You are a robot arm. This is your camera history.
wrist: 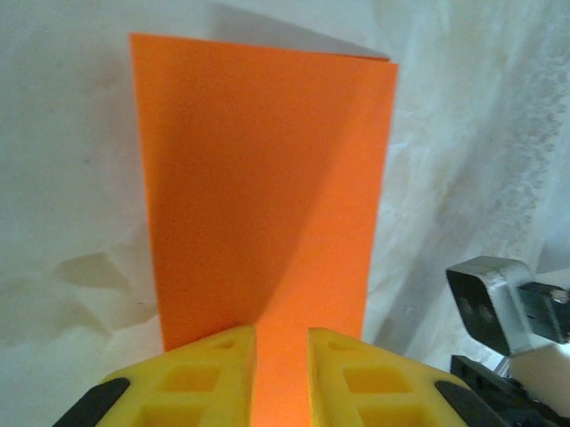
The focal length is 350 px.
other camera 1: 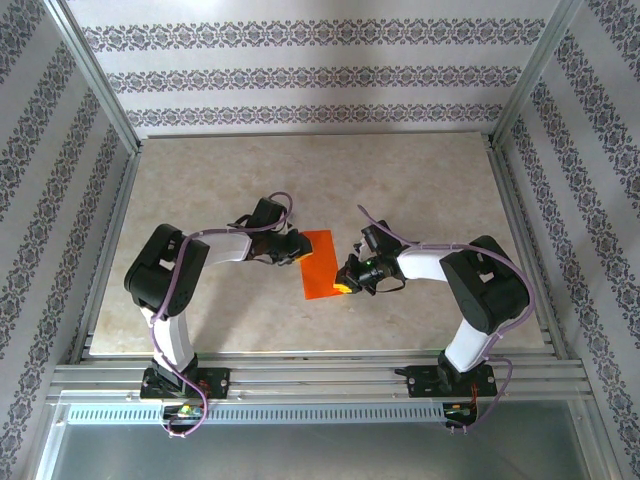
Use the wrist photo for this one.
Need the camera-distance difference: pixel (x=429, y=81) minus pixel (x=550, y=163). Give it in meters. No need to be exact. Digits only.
-0.23
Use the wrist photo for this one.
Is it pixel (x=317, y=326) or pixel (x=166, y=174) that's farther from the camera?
pixel (x=317, y=326)
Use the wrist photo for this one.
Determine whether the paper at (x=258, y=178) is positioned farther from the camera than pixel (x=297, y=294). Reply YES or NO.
NO
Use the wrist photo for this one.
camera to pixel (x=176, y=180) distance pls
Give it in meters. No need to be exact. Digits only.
0.08
